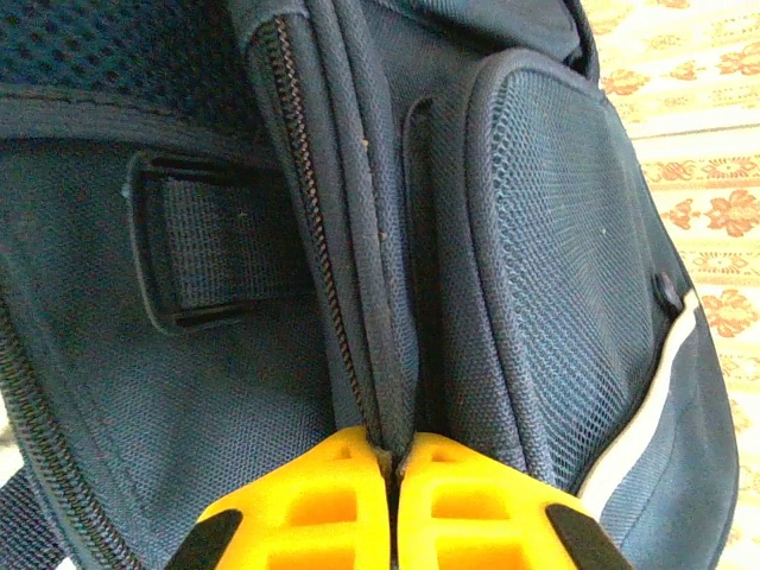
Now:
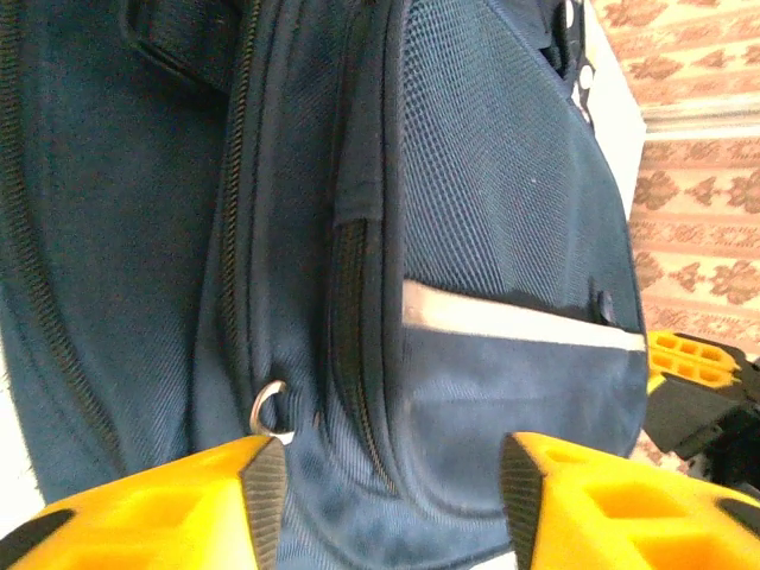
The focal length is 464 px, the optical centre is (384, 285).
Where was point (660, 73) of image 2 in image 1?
[627, 88]
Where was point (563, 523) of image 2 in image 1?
on the gripper
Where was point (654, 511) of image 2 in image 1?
on the gripper
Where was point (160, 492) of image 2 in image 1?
on the gripper
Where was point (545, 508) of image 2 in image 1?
on the gripper
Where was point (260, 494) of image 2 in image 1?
on the gripper
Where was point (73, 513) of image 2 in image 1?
on the gripper
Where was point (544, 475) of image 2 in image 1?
on the gripper
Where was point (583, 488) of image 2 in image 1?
on the gripper
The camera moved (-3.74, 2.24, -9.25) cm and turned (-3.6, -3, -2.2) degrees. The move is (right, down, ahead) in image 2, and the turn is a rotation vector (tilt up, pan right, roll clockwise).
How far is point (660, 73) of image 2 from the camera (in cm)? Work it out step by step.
In image 1: (627, 88)
Lens distortion: small
Corrected for the turn = (627, 88) rotated by (3.6, 3, 2.2) degrees = (675, 57)
Parallax in y = 57 - 73 = -16 px
Pixels from centre = 57 - 285 = -228 px
Depth = (focal length × move down - pixels from centre × move ahead) / parallax = (464 × 2.24 - (-228) × (-9.25)) / (-16) = (1039.36 - 2109) / (-16) = -1069.64 / (-16) = 66.9 cm
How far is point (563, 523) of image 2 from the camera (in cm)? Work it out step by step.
In image 1: it moves with the camera, so can't triangulate
Estimated depth ≈ 6.4 cm
